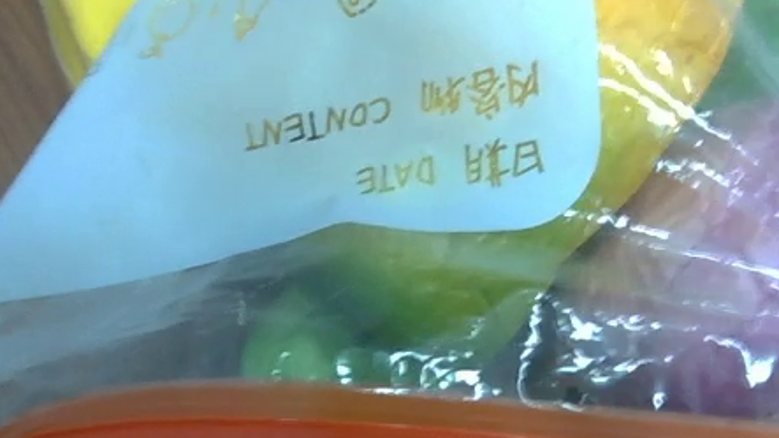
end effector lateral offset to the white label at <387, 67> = right 0.4 centimeters
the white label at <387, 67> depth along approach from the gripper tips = 2.7 centimeters
